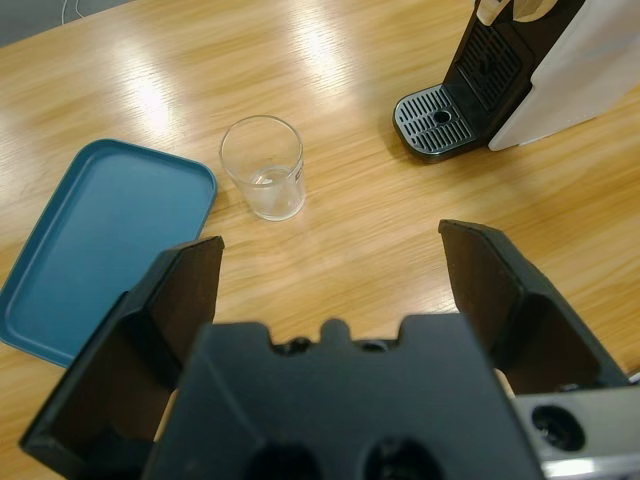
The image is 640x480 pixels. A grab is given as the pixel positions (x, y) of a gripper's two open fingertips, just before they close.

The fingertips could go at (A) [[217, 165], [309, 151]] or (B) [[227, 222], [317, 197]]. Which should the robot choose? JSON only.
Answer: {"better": "A", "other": "slips"}

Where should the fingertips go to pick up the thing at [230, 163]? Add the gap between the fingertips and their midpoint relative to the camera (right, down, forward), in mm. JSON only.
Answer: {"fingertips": [[217, 171], [308, 145]], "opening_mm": 90, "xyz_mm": [-60, -96, 283]}

